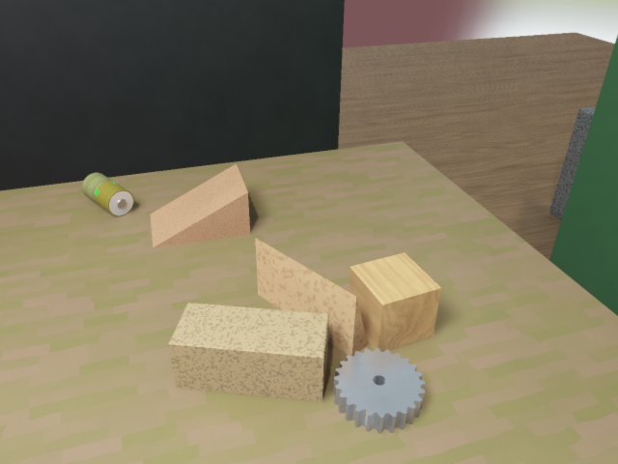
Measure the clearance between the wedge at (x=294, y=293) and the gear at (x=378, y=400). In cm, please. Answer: Approx. 0.8 centimeters.
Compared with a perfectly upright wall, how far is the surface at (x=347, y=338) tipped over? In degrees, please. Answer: Approx. 0 deg.
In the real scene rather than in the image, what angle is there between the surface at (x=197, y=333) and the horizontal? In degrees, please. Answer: Approx. 0 deg.
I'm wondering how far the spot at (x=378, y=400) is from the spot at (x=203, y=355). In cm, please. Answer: Approx. 10.1 centimeters.
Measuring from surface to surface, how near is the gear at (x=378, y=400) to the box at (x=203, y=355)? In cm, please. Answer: Approx. 0.6 centimeters.
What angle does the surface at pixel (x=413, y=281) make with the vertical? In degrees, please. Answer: Approx. 90 deg.
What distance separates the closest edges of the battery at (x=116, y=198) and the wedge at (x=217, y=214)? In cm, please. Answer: Approx. 1.8 centimeters.
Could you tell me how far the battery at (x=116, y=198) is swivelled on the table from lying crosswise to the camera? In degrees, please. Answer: Approx. 44 deg.
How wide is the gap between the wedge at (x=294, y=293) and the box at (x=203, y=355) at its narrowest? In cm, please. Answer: Approx. 1.1 centimeters.
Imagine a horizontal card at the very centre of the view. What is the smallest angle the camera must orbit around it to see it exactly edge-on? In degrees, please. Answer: Approx. 32 deg.
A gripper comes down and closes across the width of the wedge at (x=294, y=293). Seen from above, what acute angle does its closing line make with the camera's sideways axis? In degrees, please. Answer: Approx. 46 deg.
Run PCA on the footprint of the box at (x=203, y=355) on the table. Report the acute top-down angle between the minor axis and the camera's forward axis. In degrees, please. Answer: Approx. 6 deg.
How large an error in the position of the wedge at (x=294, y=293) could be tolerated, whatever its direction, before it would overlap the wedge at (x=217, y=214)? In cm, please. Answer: Approx. 7.6 centimeters.
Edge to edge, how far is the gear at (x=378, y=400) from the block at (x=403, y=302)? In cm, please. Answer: Approx. 0.7 centimeters.
